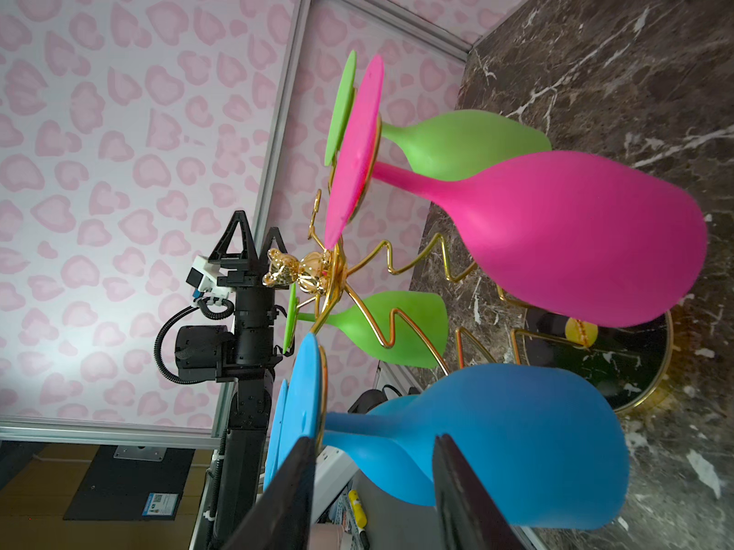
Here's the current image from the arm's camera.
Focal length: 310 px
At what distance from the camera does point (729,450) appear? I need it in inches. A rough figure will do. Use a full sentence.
Measured from the camera, point (729,450) is 8 in away.
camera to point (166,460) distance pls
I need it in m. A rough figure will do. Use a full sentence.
Relative to the camera, point (166,460) sits at a depth of 0.85 m.
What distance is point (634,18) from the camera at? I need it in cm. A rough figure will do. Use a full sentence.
In camera coordinates, point (634,18) has a depth of 35 cm.
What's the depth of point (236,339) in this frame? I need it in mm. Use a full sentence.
In camera coordinates, point (236,339) has a depth of 444 mm.
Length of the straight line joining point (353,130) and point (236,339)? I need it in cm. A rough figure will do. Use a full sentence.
Going straight from point (353,130) to point (236,339) covers 39 cm.
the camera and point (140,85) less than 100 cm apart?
yep
